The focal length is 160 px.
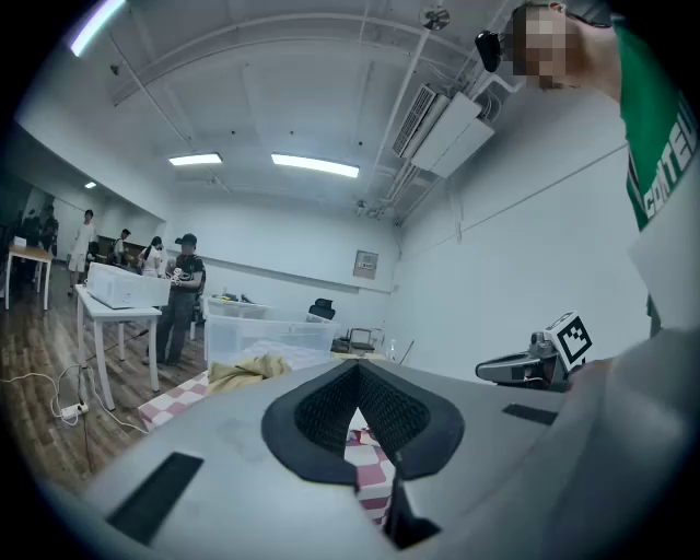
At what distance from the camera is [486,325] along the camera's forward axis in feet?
3.827

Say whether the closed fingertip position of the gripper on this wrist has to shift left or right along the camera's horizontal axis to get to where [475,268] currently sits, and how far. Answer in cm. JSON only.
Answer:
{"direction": "right", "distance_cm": 118.7}

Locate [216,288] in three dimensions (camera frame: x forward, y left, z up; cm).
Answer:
(298.5, 297.8, -19.4)

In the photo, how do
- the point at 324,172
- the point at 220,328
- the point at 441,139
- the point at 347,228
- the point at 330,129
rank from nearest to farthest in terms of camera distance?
the point at 220,328 → the point at 441,139 → the point at 330,129 → the point at 324,172 → the point at 347,228

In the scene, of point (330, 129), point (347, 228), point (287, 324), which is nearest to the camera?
point (287, 324)

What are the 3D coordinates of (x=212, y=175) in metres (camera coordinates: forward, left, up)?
(2.444, 2.882, 2.133)

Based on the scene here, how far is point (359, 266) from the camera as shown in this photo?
3366 millimetres

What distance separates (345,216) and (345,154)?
4.294 ft

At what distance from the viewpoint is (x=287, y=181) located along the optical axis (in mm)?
2894

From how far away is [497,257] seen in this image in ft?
3.809

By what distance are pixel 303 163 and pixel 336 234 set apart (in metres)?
1.619

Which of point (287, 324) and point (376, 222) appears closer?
point (287, 324)

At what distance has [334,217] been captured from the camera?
3380 millimetres

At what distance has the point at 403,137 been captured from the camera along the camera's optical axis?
142.2cm

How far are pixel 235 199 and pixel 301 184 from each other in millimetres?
1672

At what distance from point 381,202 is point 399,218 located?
634 mm

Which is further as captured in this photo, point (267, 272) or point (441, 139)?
point (267, 272)

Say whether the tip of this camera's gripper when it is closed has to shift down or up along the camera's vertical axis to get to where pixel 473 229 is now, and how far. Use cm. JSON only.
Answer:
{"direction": "up", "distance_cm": 58.6}

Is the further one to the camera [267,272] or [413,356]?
[267,272]

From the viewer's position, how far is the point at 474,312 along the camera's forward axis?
1.331 meters

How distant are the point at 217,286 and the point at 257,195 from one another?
220.3 centimetres

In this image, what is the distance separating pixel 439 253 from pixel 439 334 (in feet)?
3.436

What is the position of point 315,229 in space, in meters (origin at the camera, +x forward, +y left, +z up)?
(3.309, 0.784, 1.045)

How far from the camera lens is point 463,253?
161.0 centimetres

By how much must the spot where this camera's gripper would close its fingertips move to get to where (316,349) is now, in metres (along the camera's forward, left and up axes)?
(0.640, 0.184, -0.284)

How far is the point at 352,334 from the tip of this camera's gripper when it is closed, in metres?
3.073

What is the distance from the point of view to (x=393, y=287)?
3.407m
